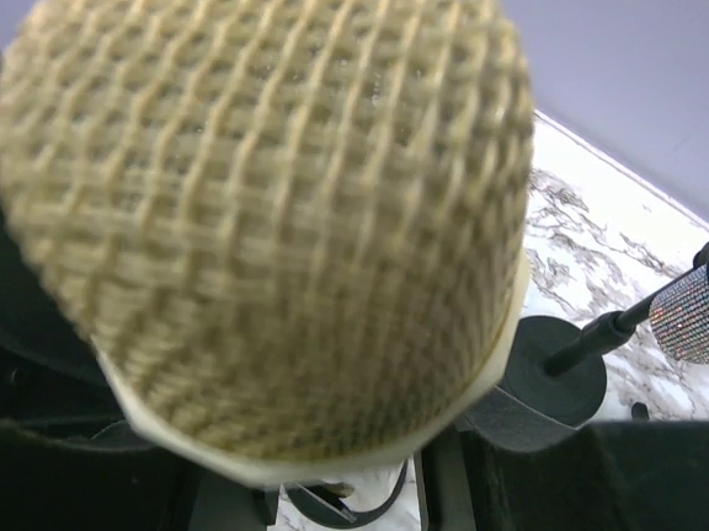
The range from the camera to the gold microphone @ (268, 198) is 5.0cm.
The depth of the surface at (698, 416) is 43.4cm.
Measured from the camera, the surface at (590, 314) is 47.9cm away.
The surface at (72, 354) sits 12.2cm from the camera.
